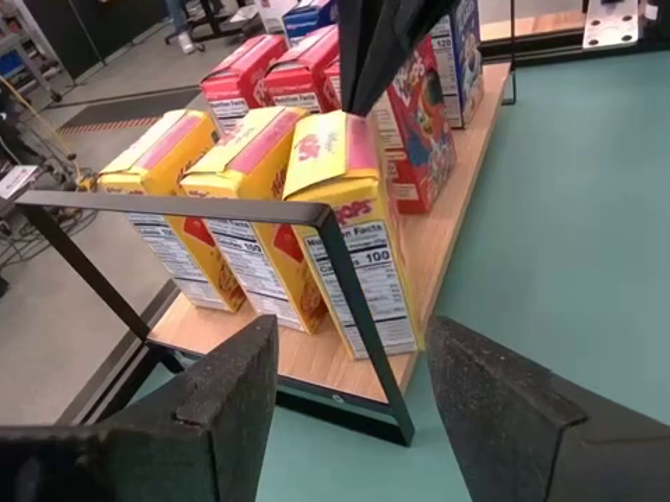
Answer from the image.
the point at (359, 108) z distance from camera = 8.1 in
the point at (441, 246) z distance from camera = 12.4 in
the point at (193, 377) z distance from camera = 2.8 in
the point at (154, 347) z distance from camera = 13.3 in
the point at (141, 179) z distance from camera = 9.7 in
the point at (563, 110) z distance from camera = 18.1 in
